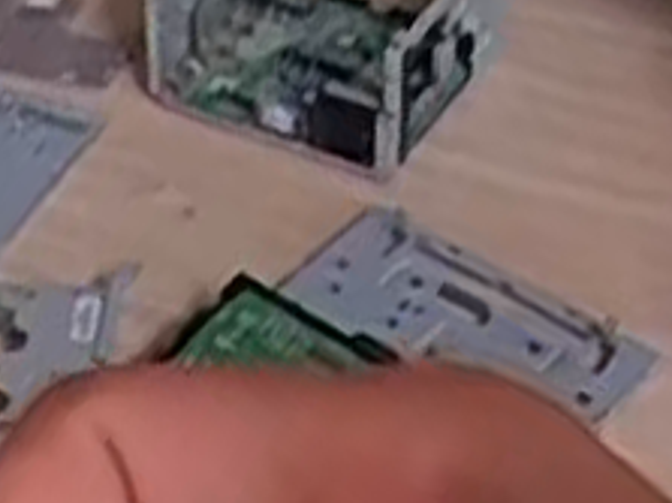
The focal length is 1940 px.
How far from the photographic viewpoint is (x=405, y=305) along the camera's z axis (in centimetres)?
102.3

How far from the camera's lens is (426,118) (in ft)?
3.68

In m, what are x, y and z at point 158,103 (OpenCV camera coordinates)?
(-0.105, -0.087, 1.144)

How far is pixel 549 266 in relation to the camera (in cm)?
112.5

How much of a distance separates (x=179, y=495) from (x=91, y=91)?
96.1 centimetres

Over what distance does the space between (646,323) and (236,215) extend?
0.24 metres

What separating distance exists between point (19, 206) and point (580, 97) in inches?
13.17

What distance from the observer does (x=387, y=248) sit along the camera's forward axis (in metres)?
1.05

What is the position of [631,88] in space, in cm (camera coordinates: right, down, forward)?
(17.0, -9.4, 113.9)

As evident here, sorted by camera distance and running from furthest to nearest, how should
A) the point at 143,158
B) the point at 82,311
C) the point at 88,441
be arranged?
the point at 143,158 > the point at 82,311 > the point at 88,441

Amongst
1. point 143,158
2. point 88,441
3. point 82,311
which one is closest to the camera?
point 88,441

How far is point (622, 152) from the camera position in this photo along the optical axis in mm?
1112

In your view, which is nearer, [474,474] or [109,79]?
[474,474]

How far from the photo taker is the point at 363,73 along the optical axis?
111.5 centimetres

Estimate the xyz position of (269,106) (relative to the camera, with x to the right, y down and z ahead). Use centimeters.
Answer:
(-3.8, -8.1, 109.5)

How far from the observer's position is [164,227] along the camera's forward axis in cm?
109.6

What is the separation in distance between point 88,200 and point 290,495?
36.30 inches

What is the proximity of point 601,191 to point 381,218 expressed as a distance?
135 mm

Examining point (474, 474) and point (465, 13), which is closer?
point (474, 474)

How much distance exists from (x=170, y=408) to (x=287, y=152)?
2.910 ft

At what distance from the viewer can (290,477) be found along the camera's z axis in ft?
0.70

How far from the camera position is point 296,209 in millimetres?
1091

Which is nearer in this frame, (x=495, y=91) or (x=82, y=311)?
(x=82, y=311)
